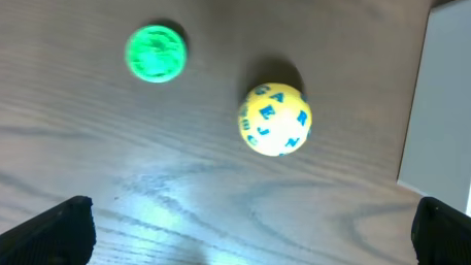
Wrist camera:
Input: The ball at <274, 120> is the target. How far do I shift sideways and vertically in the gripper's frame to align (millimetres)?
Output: 22 millimetres to the right, then 67 millimetres down
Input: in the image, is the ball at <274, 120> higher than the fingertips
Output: yes
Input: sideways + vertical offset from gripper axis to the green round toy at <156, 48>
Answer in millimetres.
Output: 84 millimetres to the left, then 23 millimetres down
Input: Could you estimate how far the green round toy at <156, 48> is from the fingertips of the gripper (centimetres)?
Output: 24 centimetres
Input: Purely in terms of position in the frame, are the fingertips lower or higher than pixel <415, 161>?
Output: lower
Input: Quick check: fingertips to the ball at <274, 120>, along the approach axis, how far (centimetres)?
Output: 17 centimetres
